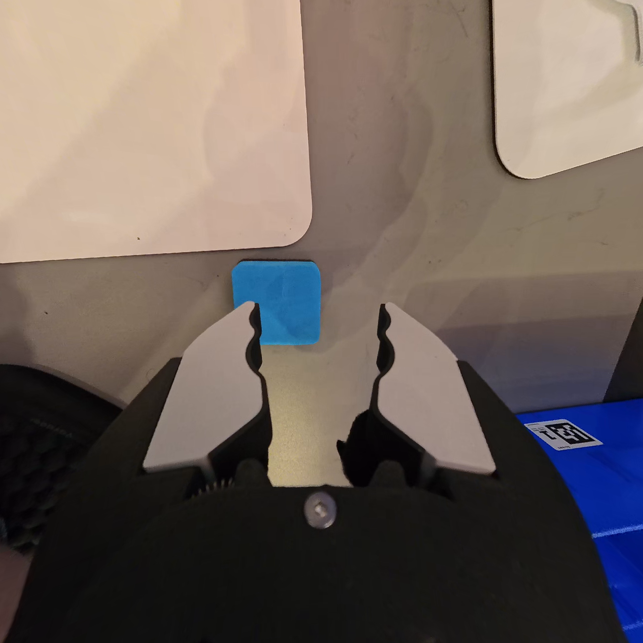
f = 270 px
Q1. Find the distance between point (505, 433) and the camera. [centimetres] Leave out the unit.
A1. 6.8

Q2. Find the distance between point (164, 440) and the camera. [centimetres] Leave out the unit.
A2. 6.5

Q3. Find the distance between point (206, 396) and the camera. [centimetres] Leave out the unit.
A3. 7.6

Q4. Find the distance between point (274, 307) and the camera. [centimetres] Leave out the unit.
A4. 15.9

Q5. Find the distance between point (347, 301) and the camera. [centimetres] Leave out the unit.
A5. 18.6

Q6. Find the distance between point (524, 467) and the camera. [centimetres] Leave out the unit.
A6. 6.1

